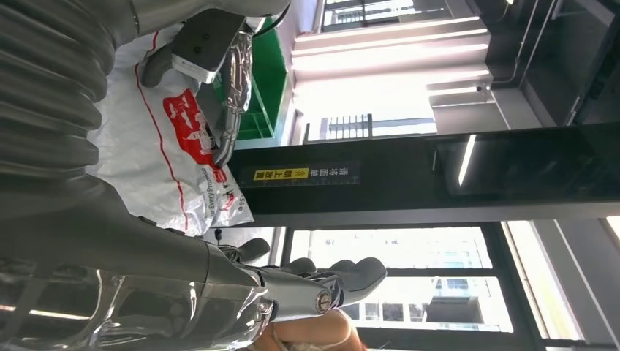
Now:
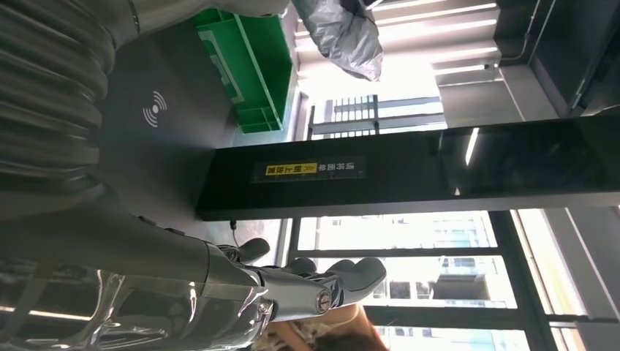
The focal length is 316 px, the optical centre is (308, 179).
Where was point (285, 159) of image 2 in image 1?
[275, 164]
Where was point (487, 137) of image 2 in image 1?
[485, 144]
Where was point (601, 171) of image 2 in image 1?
[608, 180]
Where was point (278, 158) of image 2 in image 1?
[268, 162]
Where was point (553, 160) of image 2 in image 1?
[557, 168]
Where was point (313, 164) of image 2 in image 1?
[304, 169]
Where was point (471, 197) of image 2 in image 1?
[473, 205]
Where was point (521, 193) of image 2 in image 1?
[525, 202]
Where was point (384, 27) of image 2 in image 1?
[381, 48]
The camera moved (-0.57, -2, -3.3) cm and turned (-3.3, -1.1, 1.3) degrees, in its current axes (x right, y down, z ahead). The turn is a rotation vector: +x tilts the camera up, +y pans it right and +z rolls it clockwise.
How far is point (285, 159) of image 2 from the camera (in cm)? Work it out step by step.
Same point in image 1: (275, 164)
Lens distortion: small
Without the rotation = (275, 164) rotated by (3.3, 1.1, -1.3) degrees = (280, 146)
Shift in y = 146 - 159 = -13 px
Pixels from centre = 146 - 179 = -33 px
Depth = (focal length · move down - pixels from centre · move ahead) / shift = (316 · (-2) - (-33) · (-3.3)) / (-13) = (-632 - 108.9) / (-13) = -740.9 / (-13) = 57.0 cm
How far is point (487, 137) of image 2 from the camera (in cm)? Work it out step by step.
Same point in image 1: (485, 144)
Lens distortion: small
Without the rotation = (485, 144) rotated by (3.3, 1.1, -1.3) degrees = (494, 121)
Shift in y = 121 - 137 = -16 px
Pixels from centre = 121 - 179 = -58 px
Depth = (focal length · move down - pixels from centre · move ahead) / shift = (316 · (-2) - (-58) · (-3.3)) / (-16) = (-632 - 191.4) / (-16) = -823.4 / (-16) = 51.5 cm
